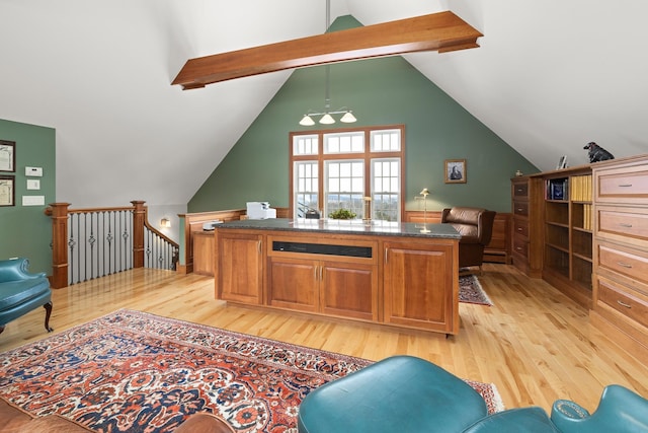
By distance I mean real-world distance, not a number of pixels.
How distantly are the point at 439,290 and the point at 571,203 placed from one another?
235 cm

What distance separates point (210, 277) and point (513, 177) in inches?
210

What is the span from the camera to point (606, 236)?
2.64 m

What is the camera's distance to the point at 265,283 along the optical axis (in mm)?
3213

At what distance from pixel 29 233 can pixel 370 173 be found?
5.45 m

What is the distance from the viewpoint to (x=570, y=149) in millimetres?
4074

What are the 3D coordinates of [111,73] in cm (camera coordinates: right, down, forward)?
(-261, -176, 386)

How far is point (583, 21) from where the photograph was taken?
2.28 m

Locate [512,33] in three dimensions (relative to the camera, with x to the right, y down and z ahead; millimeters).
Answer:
(1747, -1686, 2898)

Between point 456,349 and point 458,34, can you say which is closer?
point 456,349

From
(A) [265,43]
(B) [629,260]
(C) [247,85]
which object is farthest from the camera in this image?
(C) [247,85]

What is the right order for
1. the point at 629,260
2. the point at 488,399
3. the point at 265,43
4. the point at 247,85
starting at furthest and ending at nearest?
1. the point at 247,85
2. the point at 265,43
3. the point at 629,260
4. the point at 488,399

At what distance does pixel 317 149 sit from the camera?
678cm

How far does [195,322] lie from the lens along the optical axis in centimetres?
305

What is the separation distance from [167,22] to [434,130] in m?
4.66

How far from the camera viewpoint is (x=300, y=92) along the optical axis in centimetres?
675

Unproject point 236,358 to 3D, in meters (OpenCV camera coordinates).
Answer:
(-0.66, 1.07, 2.37)

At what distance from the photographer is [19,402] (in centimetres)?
185

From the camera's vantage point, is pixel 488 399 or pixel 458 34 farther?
pixel 458 34

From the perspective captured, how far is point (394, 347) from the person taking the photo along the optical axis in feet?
8.40

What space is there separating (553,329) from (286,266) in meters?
2.55

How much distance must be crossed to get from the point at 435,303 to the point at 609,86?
2348 mm
